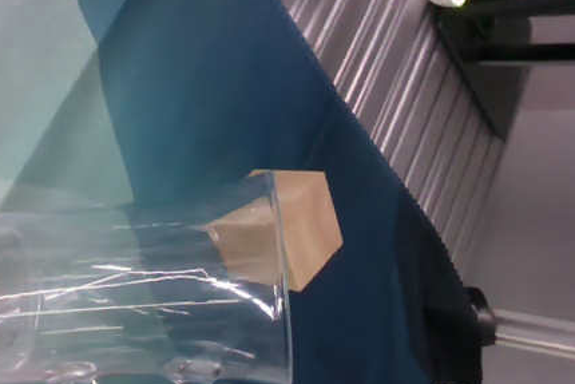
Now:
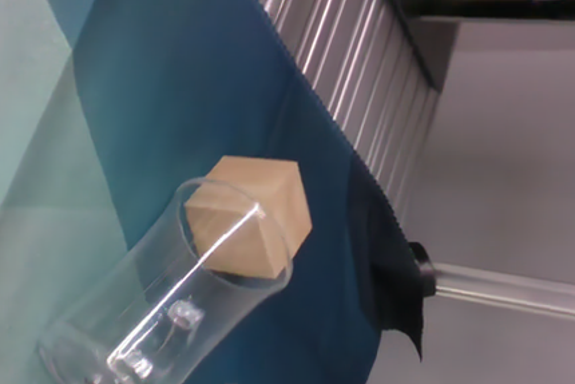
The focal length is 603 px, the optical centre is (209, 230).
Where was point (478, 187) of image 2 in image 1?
[551, 244]
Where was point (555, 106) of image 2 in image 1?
out of view
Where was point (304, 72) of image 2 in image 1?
[345, 101]
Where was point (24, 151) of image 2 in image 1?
[44, 134]
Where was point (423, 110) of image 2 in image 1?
[486, 158]
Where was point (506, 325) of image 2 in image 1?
out of view
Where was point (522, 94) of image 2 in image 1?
out of view
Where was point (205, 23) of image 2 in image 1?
[237, 39]
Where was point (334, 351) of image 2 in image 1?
out of view
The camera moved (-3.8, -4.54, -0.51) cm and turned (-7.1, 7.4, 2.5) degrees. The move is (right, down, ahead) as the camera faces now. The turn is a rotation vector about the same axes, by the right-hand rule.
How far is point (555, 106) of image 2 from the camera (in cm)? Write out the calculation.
Same point in image 1: out of view, so can't triangulate
Estimated depth ≈ 92.1 cm
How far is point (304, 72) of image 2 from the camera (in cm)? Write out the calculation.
Same point in image 1: (345, 101)
Lens distortion: small
Corrected for the turn = (345, 101) rotated by (7.1, -7.4, -2.5) degrees = (261, 19)
Parallax in y = 19 - 72 = -53 px
Pixels from centre = 19 - 230 = -211 px
Depth = (focal length · move down - pixels from centre · move ahead) / parallax = (603 · (-4.54) - (-211) · (-0.51)) / (-53) = (-2737.62 - 107.61) / (-53) = -2845.23 / (-53) = 53.7 cm
